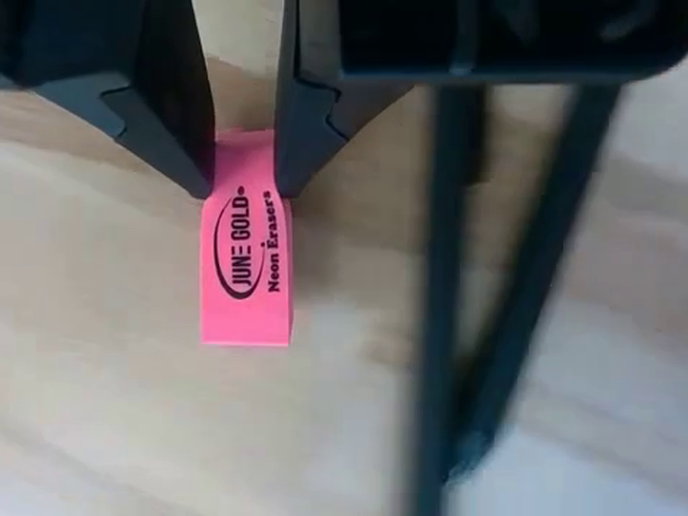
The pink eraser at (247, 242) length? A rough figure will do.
2 inches
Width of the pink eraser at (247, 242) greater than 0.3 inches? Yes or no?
yes
